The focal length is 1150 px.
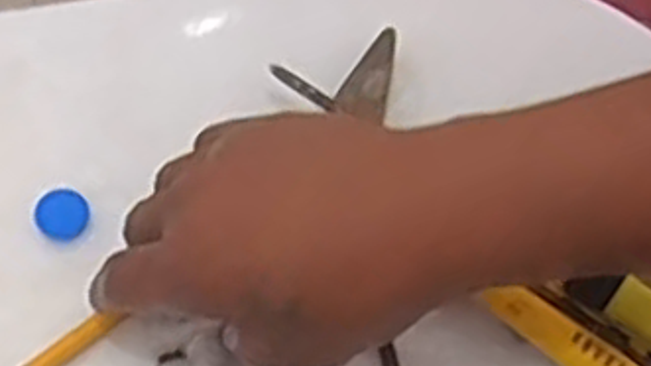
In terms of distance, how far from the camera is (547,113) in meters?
0.367

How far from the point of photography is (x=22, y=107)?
499 millimetres

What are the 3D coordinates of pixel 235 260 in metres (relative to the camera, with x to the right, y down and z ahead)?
(-0.029, 0.025, 0.371)

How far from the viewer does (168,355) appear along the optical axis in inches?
17.95

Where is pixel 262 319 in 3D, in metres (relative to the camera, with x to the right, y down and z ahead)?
(-0.021, 0.046, 0.383)

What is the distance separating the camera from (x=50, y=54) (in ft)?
1.672

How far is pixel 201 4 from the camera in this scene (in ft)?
1.734

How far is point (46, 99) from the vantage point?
0.501m

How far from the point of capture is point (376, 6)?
0.546 meters

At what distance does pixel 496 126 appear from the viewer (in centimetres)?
37.1

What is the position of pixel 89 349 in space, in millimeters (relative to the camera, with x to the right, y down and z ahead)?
(-93, 66, 456)

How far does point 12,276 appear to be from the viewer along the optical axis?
18.73 inches
